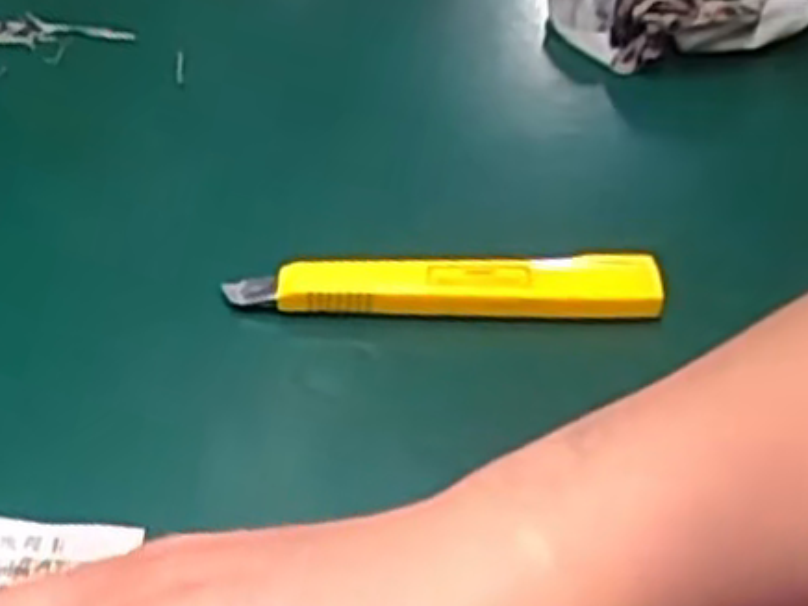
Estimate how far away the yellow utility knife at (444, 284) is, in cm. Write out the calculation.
Edge pixels: (222, 287), (663, 287)
Actual size parallel to the image plane ≈ 13.5 cm
Apparent size = 663 - 222 = 441 px
Focal length ≈ 1270 px
Depth = focal length * actual size / apparent size = 1270 * 13.5 / 441 = 38.9 cm
